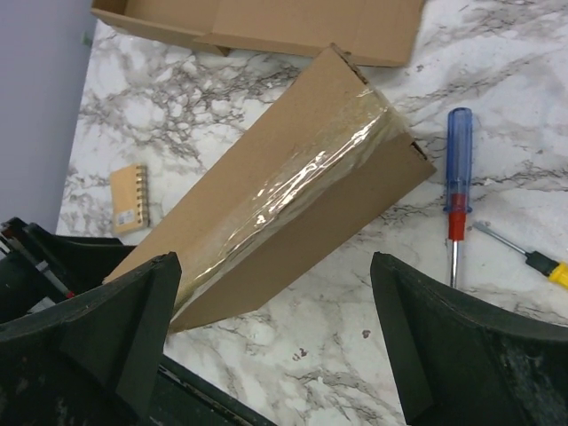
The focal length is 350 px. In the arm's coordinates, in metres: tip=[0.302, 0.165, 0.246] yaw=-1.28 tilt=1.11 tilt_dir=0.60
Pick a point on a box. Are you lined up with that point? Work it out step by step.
Box: pixel (375, 30)
Spot straight below the gripper: (403, 263)
Gap right in the picture ≈ -0.006 m
Gap up in the picture ≈ 0.242 m
Picture right, in the arm's axes = (cos(yaw), sin(yaw)) = (cos(-1.28), sin(-1.28)) = (0.287, -0.958)
Picture up, in the arm's axes = (-sin(yaw), cos(yaw)) = (0.958, 0.287)
Move = gap right × picture right + gap up × picture up = -0.006 × (0.287, -0.958) + 0.242 × (0.958, 0.287) = (0.230, 0.075) m
Goal = tip + move = (0.302, 0.165) + (0.230, 0.075) = (0.532, 0.240) m
Distance to move = √(0.230² + 0.075²) = 0.242 m
Lined up (within 0.02 m)? 0.242 ≥ 0.02, so no
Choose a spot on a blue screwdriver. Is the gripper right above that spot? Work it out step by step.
Blue screwdriver: pixel (460, 119)
Spot straight below the gripper: (403, 263)
Gap right in the picture ≈ 0.064 m
Gap up in the picture ≈ 0.127 m
Picture right, in the arm's axes = (cos(yaw), sin(yaw)) = (cos(-1.28), sin(-1.28)) = (0.287, -0.958)
Picture up, in the arm's axes = (-sin(yaw), cos(yaw)) = (0.958, 0.287)
Move = gap right × picture right + gap up × picture up = 0.064 × (0.287, -0.958) + 0.127 × (0.958, 0.287) = (0.140, -0.025) m
Goal = tip + move = (0.302, 0.165) + (0.140, -0.025) = (0.442, 0.140) m
Distance to move = √(0.140² + (-0.025)²) = 0.142 m
Lined up (within 0.02 m)? 0.142 ≥ 0.02, so no
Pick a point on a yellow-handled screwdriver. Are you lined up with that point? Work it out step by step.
Yellow-handled screwdriver: pixel (555, 270)
Spot straight below the gripper: (403, 263)
Gap right in the picture ≈ 0.120 m
Gap up in the picture ≈ -0.008 m
Picture right, in the arm's axes = (cos(yaw), sin(yaw)) = (cos(-1.28), sin(-1.28)) = (0.287, -0.958)
Picture up, in the arm's axes = (-sin(yaw), cos(yaw)) = (0.958, 0.287)
Move = gap right × picture right + gap up × picture up = 0.120 × (0.287, -0.958) + (-0.008) × (0.958, 0.287) = (0.027, -0.117) m
Goal = tip + move = (0.302, 0.165) + (0.027, -0.117) = (0.329, 0.048) m
Distance to move = √(0.027² + (-0.117)²) = 0.120 m
Lined up (within 0.02 m)? 0.120 ≥ 0.02, so no
